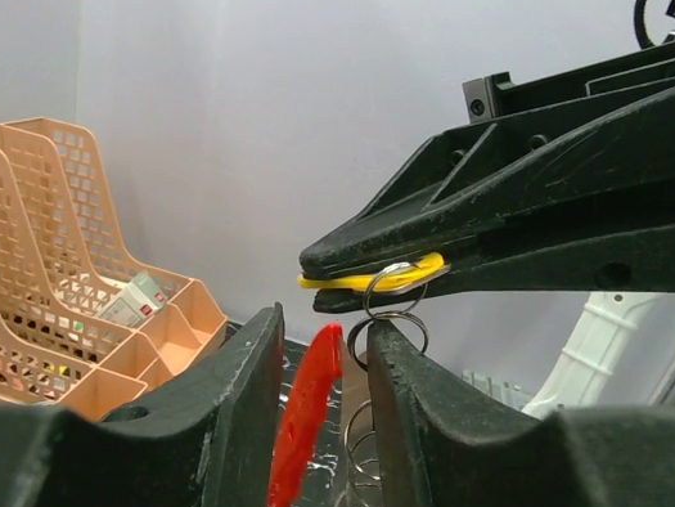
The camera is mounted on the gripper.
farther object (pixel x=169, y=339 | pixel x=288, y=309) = pixel x=288, y=309
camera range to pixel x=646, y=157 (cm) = 12.2
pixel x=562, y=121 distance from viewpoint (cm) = 15.7
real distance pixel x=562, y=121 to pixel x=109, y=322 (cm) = 59.1
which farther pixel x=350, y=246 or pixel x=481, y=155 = pixel x=481, y=155
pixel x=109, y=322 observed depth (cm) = 61.5
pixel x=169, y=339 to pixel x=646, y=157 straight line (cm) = 67.1
